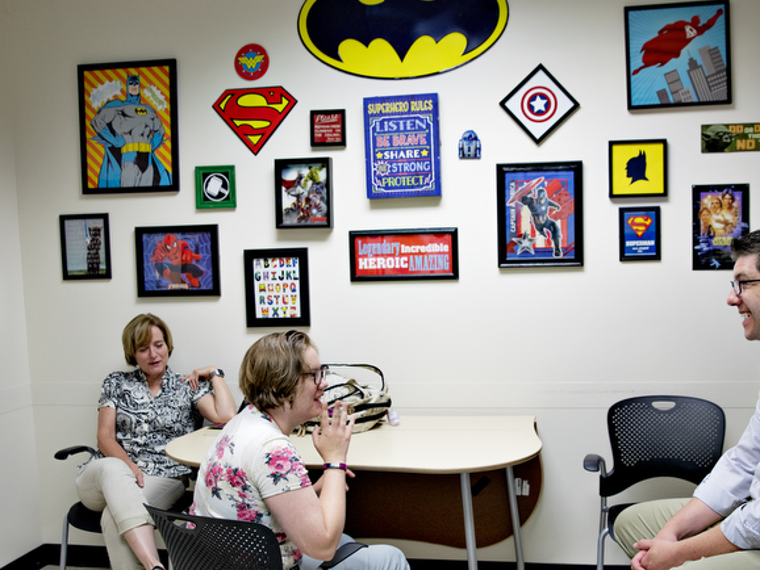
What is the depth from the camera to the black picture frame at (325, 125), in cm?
319.9
